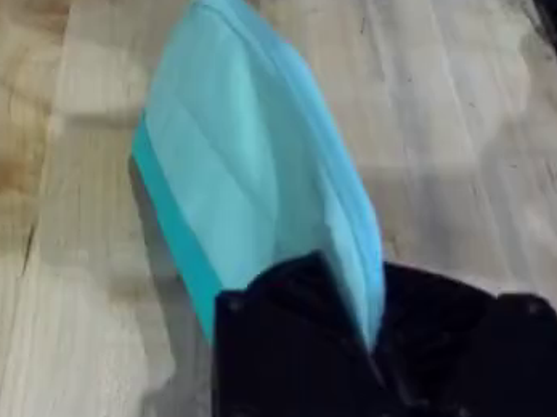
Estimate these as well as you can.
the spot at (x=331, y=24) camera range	46 cm
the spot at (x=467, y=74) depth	47 cm
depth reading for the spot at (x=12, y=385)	26 cm
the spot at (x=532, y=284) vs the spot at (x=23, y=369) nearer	the spot at (x=23, y=369)
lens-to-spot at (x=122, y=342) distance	29 cm
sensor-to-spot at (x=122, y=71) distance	38 cm
